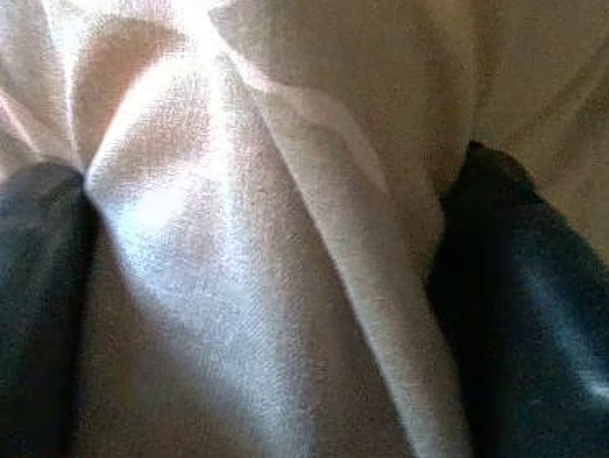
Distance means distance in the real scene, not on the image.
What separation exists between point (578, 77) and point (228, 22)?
6.1 centimetres

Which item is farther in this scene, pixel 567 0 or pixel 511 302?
pixel 567 0

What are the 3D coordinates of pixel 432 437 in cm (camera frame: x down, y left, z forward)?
(2.1, -1.3, 6.6)

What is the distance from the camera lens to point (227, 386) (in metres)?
0.07

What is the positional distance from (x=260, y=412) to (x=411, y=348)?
0.02 meters

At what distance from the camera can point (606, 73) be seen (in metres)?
0.11

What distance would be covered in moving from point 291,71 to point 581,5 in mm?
48

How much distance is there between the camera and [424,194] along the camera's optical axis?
0.250ft

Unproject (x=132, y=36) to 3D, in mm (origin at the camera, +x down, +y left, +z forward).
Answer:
(-22, 20, 73)

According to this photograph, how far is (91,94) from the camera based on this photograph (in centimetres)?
7.7

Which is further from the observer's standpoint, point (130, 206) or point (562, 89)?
point (562, 89)

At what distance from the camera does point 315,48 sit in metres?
0.06

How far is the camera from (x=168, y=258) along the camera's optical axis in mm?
72

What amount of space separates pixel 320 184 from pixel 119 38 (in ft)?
0.10

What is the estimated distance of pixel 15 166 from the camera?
88 mm

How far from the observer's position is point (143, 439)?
0.07m

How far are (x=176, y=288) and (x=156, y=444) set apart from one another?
0.02m

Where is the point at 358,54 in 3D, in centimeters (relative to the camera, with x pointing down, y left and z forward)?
(-1.7, -0.5, 6.6)

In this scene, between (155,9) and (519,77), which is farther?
(519,77)

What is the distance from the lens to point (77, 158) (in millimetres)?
82
